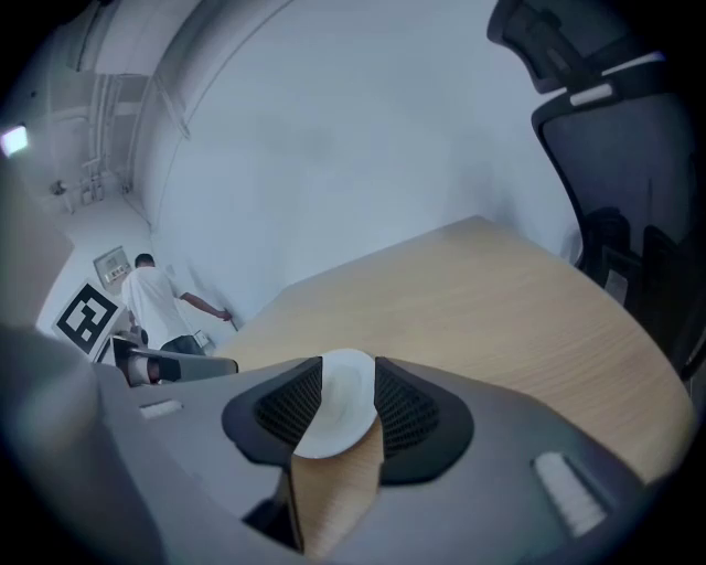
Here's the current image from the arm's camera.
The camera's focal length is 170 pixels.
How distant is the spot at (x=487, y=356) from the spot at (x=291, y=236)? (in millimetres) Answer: 792 mm
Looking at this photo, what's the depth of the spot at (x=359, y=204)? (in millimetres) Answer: 603 mm
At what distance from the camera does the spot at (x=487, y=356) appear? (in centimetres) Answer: 13.5 cm
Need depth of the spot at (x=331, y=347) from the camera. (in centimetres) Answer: 28.3 cm
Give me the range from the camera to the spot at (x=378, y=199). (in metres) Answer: 0.575 m
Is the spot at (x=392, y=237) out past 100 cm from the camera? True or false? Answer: false
